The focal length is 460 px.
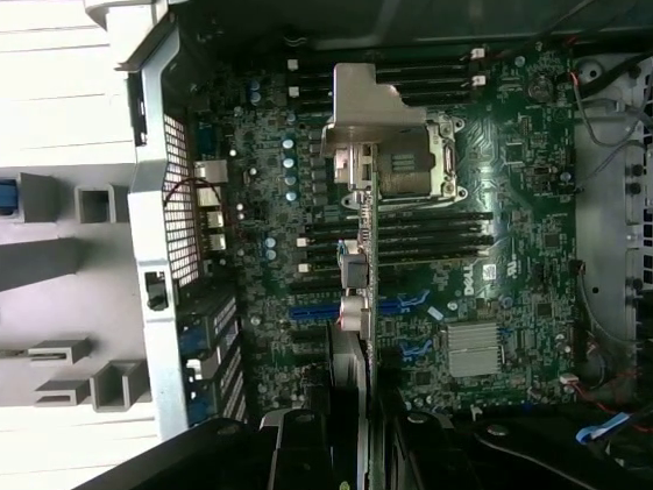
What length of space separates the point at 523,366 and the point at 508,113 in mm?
212

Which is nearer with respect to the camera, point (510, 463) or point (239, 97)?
point (510, 463)

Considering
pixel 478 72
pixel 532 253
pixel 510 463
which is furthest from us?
pixel 532 253

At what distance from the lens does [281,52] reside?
361mm

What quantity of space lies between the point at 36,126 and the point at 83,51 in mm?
74

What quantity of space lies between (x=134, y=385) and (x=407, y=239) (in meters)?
0.253

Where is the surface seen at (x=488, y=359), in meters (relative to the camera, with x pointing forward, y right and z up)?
(0.383, 0.136, -0.096)

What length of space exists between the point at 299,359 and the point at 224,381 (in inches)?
3.67

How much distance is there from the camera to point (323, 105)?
1.197ft

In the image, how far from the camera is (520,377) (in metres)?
0.390

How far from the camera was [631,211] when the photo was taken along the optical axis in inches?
15.61

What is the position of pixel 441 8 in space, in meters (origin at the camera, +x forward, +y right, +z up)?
(0.304, 0.076, 0.157)

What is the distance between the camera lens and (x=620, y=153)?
387 millimetres

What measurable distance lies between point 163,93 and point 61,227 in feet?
0.703

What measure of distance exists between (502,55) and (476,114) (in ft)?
0.154

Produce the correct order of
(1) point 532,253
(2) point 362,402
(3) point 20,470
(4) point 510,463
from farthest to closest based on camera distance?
(3) point 20,470
(1) point 532,253
(2) point 362,402
(4) point 510,463

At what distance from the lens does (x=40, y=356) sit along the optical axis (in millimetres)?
368

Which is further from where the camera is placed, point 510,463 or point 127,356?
point 127,356

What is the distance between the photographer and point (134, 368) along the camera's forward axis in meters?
0.374

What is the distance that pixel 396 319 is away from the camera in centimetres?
38.4

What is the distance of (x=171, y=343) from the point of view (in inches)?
9.01

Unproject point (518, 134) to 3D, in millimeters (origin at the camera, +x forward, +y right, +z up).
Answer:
(373, 156, 90)
